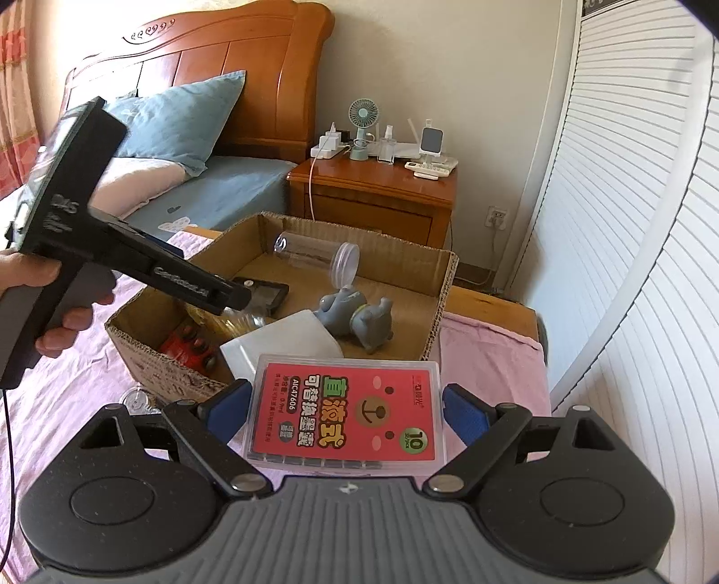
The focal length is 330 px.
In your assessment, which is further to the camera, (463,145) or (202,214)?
(463,145)

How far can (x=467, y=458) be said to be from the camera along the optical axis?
0.06 metres

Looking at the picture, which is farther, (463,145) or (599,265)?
(463,145)

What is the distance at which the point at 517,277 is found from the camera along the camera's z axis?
1.19 meters

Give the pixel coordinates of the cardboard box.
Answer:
(438, 310)

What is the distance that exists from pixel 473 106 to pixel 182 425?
1.24 meters

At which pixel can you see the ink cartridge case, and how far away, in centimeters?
[345, 413], 12.6 centimeters

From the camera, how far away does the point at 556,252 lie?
0.84 metres

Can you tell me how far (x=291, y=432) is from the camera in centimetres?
12.1

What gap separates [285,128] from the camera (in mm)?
999

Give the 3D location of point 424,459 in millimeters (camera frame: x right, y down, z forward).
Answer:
(28, 57, 115)

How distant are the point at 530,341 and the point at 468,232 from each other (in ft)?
3.30

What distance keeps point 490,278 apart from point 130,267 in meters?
1.41

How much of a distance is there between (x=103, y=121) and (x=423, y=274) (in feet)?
1.11

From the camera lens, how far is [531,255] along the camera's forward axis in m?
1.06

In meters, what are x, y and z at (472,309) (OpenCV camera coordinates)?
(0.150, 0.001, 0.393)

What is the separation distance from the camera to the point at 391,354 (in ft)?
1.00

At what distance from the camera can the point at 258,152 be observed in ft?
3.47

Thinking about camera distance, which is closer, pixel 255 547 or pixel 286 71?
pixel 255 547
